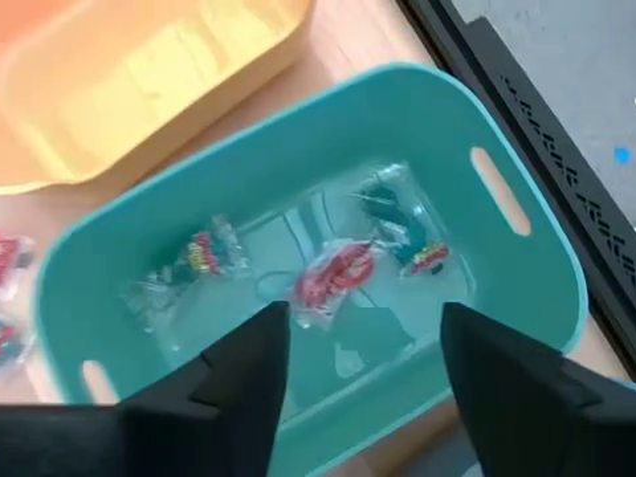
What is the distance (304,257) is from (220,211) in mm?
55

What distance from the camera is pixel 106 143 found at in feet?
0.854

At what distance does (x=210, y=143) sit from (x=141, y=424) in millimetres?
240

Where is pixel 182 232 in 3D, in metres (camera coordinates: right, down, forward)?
(-0.069, -0.003, 0.219)

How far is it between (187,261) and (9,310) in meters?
0.109

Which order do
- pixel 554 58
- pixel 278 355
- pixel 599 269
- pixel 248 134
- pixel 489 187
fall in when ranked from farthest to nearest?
pixel 554 58 → pixel 599 269 → pixel 489 187 → pixel 248 134 → pixel 278 355

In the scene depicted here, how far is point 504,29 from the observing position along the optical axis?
123.1 centimetres

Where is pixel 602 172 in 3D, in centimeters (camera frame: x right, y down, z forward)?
(78.8, -18.2, 116.4)

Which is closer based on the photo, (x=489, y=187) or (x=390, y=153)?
(x=489, y=187)

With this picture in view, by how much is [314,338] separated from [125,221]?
0.384ft

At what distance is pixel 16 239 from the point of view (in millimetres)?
250

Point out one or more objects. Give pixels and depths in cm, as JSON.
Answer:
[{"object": "smooth teal plastic bin", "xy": [525, 286], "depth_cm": 19.8}]

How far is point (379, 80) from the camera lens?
0.191 meters

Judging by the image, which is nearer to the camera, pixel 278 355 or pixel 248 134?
pixel 278 355

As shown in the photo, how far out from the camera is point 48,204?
0.254 meters

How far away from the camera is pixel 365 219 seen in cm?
24.5

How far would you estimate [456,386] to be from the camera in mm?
95

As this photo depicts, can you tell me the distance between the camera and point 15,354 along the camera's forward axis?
0.785 feet
